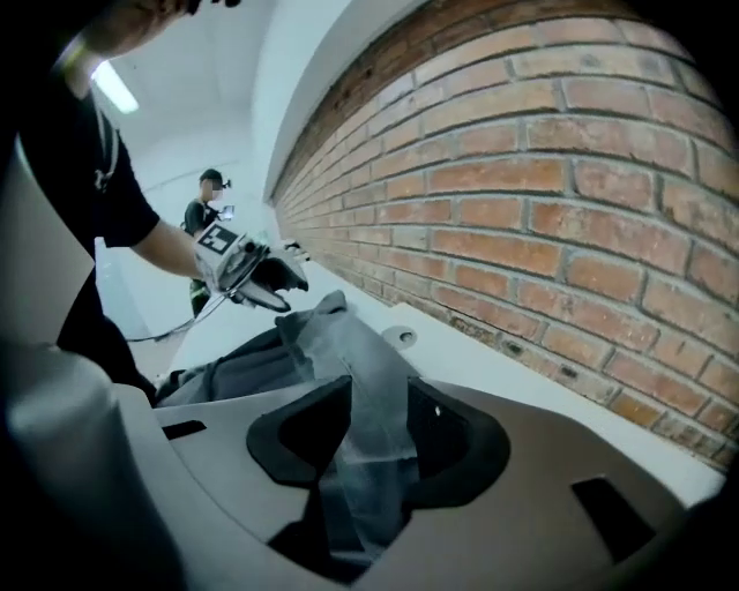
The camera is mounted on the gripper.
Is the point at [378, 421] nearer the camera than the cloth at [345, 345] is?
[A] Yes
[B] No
A
